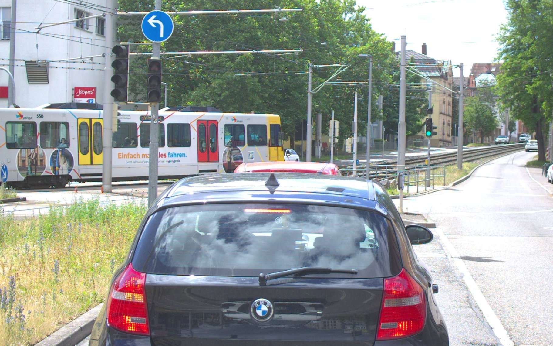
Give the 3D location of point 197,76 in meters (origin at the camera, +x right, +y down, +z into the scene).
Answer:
(-5.99, -7.19, 78.19)

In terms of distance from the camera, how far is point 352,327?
436 cm

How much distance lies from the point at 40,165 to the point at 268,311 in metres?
40.2

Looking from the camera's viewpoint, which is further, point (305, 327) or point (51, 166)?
point (51, 166)

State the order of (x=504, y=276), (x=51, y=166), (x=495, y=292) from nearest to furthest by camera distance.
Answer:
(x=495, y=292) → (x=504, y=276) → (x=51, y=166)

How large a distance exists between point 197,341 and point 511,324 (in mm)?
5971

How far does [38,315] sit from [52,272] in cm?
212

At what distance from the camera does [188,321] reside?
4.42 m

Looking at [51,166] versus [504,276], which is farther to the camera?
[51,166]

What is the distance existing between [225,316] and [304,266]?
0.75m

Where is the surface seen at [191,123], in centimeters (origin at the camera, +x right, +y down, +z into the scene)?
(-407, -234, 4974)

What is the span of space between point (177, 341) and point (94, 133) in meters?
41.8

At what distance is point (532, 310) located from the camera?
10.7 metres

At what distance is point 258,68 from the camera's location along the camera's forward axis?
234 feet

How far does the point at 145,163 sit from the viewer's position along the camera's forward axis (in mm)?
47677

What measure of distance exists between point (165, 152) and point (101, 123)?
160 inches

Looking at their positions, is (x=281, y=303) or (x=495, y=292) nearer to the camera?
(x=281, y=303)

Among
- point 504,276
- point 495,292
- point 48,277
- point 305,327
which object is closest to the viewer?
point 305,327

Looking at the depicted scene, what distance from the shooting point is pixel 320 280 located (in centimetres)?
438

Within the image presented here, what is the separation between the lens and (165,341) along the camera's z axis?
14.5 ft

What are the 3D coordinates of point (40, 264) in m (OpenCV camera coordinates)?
(-2.71, 1.04, 11.93)

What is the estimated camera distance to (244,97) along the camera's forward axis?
73.0 meters

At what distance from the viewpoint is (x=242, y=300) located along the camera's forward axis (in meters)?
4.34
